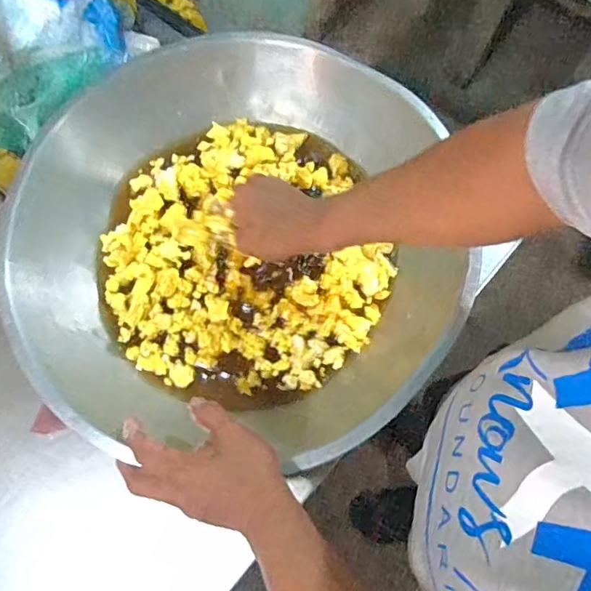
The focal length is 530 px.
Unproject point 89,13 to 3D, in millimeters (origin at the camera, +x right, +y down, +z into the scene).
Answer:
(-266, -364, 679)

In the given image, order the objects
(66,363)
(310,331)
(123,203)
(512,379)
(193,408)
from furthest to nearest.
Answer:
(123,203), (310,331), (66,363), (193,408), (512,379)

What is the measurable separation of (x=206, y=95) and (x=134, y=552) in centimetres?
53.9

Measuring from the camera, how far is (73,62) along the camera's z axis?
63.1 cm

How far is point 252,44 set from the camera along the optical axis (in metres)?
0.61

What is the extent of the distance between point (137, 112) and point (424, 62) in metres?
1.40

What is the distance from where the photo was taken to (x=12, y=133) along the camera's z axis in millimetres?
616

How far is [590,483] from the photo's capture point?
24.9 centimetres

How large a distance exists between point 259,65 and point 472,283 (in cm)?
35.9

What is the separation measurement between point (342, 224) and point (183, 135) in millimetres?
297

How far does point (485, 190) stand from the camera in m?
0.41

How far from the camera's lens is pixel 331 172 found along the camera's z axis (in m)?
0.63

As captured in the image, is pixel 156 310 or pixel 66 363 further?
pixel 156 310

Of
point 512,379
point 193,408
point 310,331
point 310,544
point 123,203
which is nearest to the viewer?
point 512,379

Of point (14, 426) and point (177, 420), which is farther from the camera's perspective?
point (14, 426)

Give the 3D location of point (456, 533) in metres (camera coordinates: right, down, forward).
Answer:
(0.104, 0.152, 0.338)

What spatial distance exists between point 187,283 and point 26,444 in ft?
0.83

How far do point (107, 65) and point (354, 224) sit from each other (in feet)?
1.34

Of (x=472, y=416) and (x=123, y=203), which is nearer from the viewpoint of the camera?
(x=472, y=416)

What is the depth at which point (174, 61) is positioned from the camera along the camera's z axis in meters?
0.61

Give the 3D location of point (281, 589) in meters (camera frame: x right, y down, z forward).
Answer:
(-0.009, 0.203, 0.364)

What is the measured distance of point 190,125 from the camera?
2.146 ft

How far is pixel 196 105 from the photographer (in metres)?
0.65
